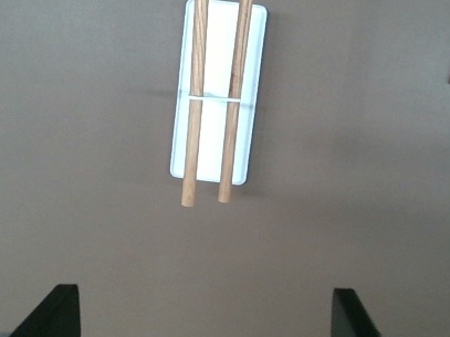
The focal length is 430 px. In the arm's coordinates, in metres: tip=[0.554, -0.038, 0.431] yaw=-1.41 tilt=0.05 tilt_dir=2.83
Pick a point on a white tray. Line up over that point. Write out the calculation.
White tray: at (221, 12)
Where the gripper would land: (231, 164)
Error right in the picture: about -0.012 m
Error up in the picture: about 0.184 m
Picture right, in the arm's axes = (cos(yaw), sin(yaw)) = (cos(-1.41), sin(-1.41)) = (0.160, -0.987)
Picture up, in the arm's axes = (-sin(yaw), cos(yaw)) = (0.987, 0.160)
Move = error right * picture right + error up * picture up = -0.012 * (0.160, -0.987) + 0.184 * (0.987, 0.160) = (0.180, 0.041) m
New position = tip + move = (0.554, -0.038) + (0.180, 0.041) = (0.734, 0.003) m
Distance to move = sqrt(0.180^2 + 0.041^2) = 0.185 m
Lined up already (within 0.02 m)? 0.185 >= 0.02, so no
